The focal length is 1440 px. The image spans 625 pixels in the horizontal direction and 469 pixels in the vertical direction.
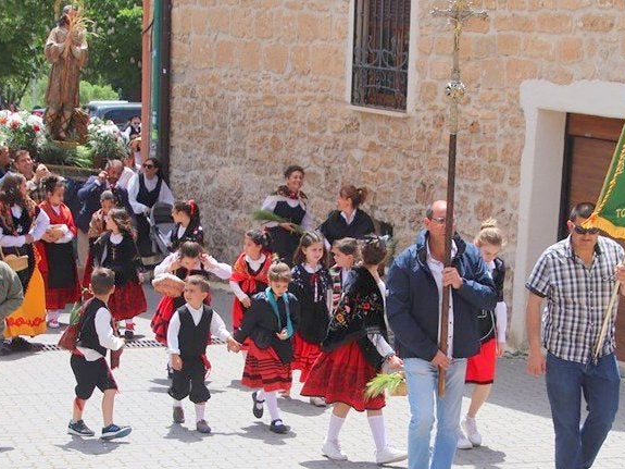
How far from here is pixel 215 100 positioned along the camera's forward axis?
17.3 m

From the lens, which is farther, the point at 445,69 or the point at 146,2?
the point at 146,2

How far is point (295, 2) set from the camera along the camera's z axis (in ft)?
51.8

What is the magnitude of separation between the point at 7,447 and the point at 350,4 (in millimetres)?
7078

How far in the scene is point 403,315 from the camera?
785 cm

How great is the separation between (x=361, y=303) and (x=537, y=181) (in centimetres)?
406

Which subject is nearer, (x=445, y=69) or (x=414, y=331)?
(x=414, y=331)

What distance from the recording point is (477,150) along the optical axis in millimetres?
13223

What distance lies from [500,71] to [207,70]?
539 cm

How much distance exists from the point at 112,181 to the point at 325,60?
3.27 metres

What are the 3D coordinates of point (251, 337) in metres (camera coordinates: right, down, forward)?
(-0.43, 0.73, 10.20)

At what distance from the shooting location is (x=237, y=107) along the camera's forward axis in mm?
16918

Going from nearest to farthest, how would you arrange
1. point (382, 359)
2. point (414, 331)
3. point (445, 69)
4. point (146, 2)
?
point (414, 331)
point (382, 359)
point (445, 69)
point (146, 2)

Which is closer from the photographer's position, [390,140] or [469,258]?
[469,258]

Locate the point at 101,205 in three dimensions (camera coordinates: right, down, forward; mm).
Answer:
(-2124, -296, 14498)

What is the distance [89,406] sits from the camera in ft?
34.9

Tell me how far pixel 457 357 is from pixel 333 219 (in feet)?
16.5

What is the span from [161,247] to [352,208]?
4115mm

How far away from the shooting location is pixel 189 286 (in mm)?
9968

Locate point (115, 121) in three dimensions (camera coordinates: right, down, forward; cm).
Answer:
(-495, -284, 3625)

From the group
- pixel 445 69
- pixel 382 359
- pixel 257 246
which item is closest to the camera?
pixel 382 359

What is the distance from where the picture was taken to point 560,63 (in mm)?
12383

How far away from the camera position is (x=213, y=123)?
17.4 metres
